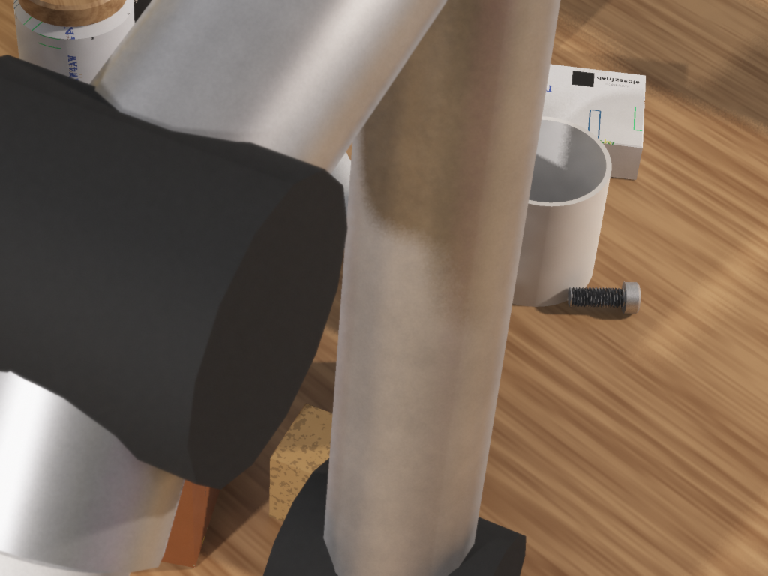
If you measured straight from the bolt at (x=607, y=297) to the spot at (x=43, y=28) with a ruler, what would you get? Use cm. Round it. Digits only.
36
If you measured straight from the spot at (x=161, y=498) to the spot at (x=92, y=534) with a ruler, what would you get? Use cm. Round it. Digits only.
2
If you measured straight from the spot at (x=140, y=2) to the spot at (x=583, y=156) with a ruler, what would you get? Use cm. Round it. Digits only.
32
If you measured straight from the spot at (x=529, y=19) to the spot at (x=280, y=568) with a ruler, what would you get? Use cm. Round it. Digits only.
31
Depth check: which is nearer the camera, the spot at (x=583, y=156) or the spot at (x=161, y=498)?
spot at (x=161, y=498)
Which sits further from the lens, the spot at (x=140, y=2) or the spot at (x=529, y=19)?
spot at (x=140, y=2)
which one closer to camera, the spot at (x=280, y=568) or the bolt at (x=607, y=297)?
spot at (x=280, y=568)
